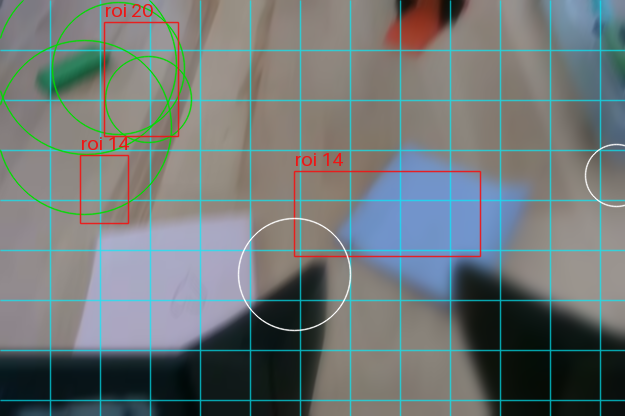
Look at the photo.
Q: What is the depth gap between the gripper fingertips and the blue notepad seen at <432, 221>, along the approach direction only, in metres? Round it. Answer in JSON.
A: {"estimate_m": 0.09}
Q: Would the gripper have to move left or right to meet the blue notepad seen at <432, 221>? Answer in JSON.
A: {"estimate": "right"}
